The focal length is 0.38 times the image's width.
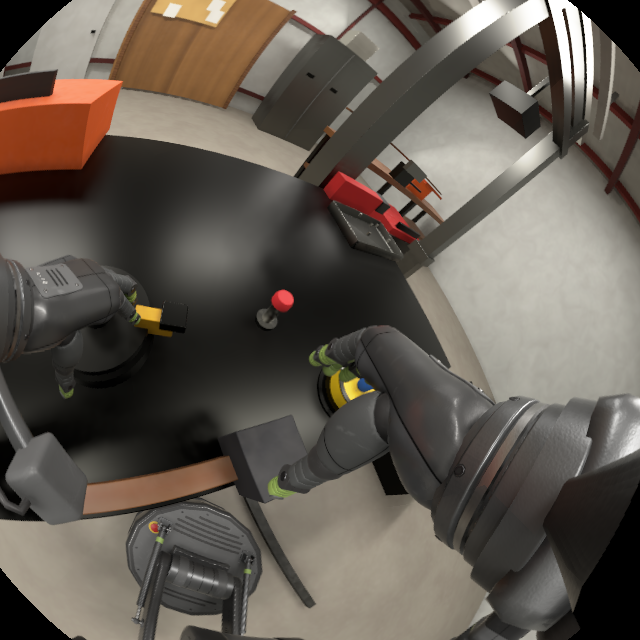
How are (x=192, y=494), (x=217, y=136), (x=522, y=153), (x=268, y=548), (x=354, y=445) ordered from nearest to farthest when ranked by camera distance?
1. (x=354, y=445)
2. (x=192, y=494)
3. (x=268, y=548)
4. (x=217, y=136)
5. (x=522, y=153)

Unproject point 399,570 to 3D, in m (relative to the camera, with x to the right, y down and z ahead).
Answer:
(0.576, 1.815, 1.024)

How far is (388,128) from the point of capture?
0.826 metres

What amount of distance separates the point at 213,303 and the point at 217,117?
14.962 ft

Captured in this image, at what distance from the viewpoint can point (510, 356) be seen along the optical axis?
3.642 metres

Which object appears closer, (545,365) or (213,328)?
(213,328)

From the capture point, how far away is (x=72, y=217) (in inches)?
10.69

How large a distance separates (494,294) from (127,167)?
519.6cm

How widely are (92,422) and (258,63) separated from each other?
6116 millimetres

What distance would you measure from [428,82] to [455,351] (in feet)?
11.917

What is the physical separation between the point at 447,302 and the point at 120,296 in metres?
5.149

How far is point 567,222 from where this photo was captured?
100.26 inches

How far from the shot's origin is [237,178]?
66.6 centimetres

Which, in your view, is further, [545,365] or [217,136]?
[545,365]

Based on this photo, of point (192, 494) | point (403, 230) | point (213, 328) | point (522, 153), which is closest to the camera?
point (192, 494)

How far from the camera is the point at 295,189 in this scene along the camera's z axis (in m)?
0.863

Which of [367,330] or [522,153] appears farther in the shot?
[522,153]

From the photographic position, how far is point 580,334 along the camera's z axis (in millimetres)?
2553

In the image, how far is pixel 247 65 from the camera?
2.545 meters

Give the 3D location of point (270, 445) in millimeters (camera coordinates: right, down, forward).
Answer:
(-57, 145, 253)

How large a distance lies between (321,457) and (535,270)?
513.5 cm

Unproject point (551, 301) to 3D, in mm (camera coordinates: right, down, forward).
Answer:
(4199, -336, 2999)

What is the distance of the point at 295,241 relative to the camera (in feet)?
2.190
